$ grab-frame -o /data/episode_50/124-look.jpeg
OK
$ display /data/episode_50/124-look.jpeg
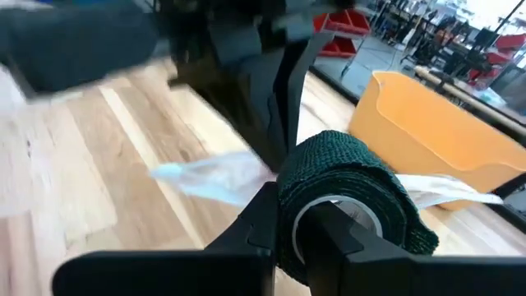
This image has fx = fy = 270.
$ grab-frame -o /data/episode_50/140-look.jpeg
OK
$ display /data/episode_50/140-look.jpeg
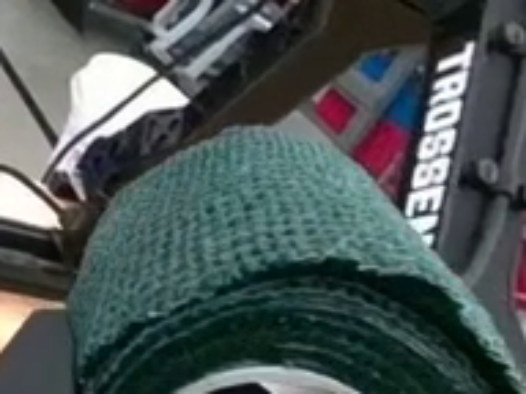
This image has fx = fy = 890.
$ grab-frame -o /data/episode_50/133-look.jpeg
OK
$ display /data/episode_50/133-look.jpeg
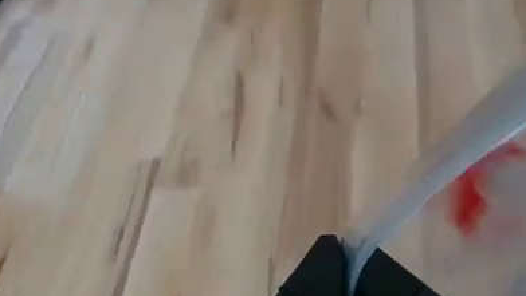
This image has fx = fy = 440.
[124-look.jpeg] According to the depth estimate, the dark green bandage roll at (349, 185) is 86 mm from the camera.
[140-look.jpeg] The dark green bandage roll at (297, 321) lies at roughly 88 mm from the camera.
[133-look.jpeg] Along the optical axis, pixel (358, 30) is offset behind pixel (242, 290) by 114 mm.
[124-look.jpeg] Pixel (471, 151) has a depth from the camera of 520 mm.
